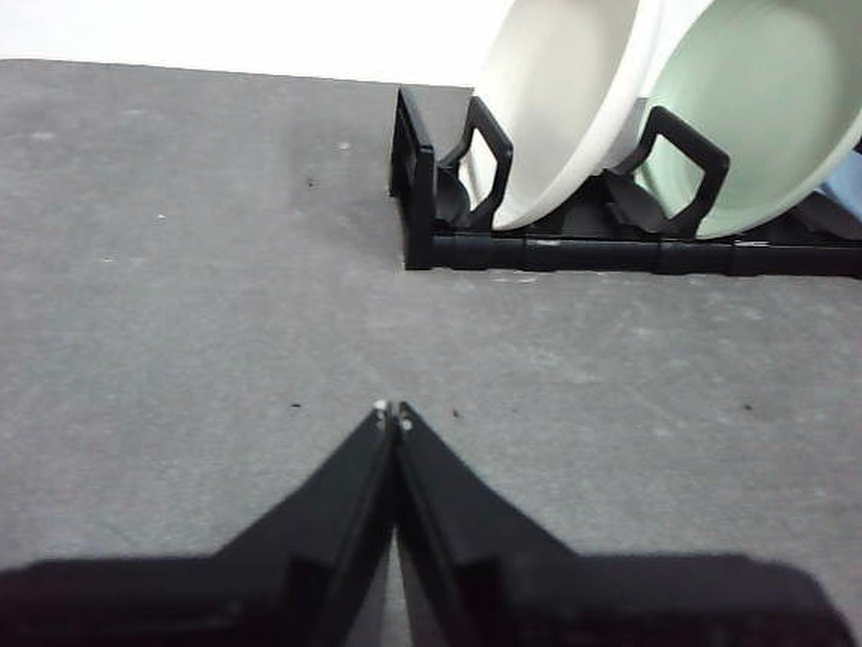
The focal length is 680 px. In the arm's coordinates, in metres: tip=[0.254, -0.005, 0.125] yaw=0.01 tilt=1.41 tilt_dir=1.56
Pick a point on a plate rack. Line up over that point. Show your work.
Plate rack: pixel (622, 248)
Going straight down, the gripper lands: below the picture
Offset right in the picture ~ 0.154 m
Offset up in the picture ~ 0.284 m
Picture right, in the arm's axes = (cos(yaw), sin(yaw)) = (cos(0.01), sin(0.01)) = (1.000, 0.010)
Picture up, in the arm's axes = (-sin(yaw), cos(yaw)) = (-0.010, 1.000)
Move = offset right * picture right + offset up * picture up = 0.154 * (1.000, 0.010) + 0.284 * (-0.010, 1.000) = (0.151, 0.286) m
Goal = tip + move = (0.254, -0.005) + (0.151, 0.286) = (0.405, 0.281) m
Length of the move = sqrt(0.151**2 + 0.286**2) = 0.323 m
Lined up before moving (within 0.02 m)? 0.323 >= 0.02, so no
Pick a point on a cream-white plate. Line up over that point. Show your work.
Cream-white plate: pixel (562, 69)
Going straight down, the gripper lands: below the picture
Offset right in the picture ~ 0.113 m
Offset up in the picture ~ 0.361 m
Picture right, in the arm's axes = (cos(yaw), sin(yaw)) = (cos(0.01), sin(0.01)) = (1.000, 0.010)
Picture up, in the arm's axes = (-sin(yaw), cos(yaw)) = (-0.010, 1.000)
Move = offset right * picture right + offset up * picture up = 0.113 * (1.000, 0.010) + 0.361 * (-0.010, 1.000) = (0.109, 0.362) m
Goal = tip + move = (0.254, -0.005) + (0.109, 0.362) = (0.363, 0.357) m
Length of the move = sqrt(0.109**2 + 0.362**2) = 0.378 m
Lined up before moving (within 0.02 m)? 0.378 >= 0.02, so no
